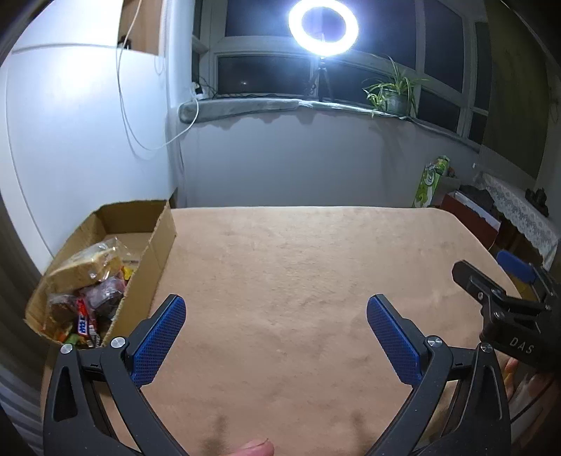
Measured from the camera, the spot at column 103, row 279 is 182 mm away.
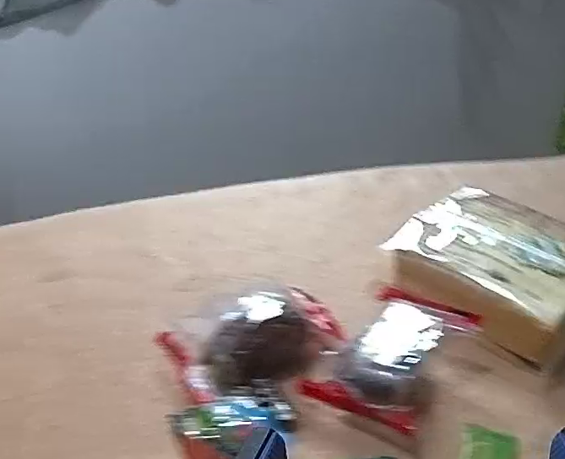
Measured from the camera, the spot at column 279, row 353 is 219 mm away.
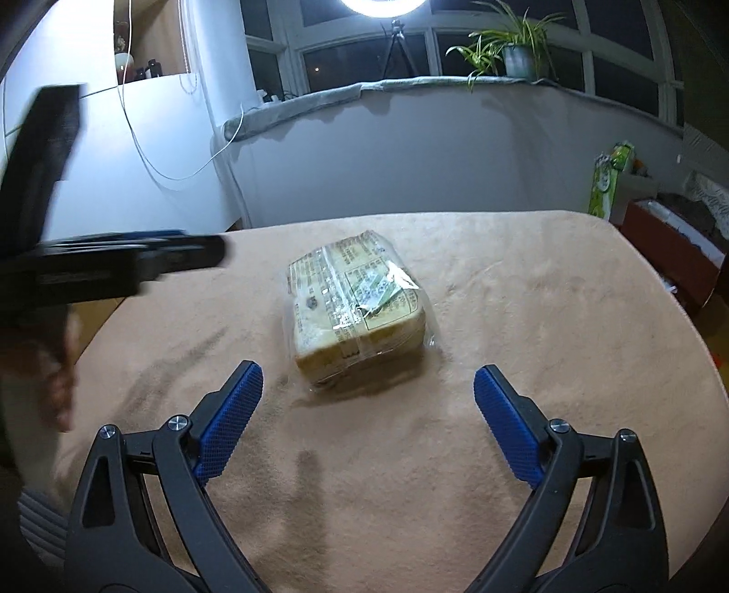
Measured from the camera, the spot at column 178, row 322 is 235 mm away.
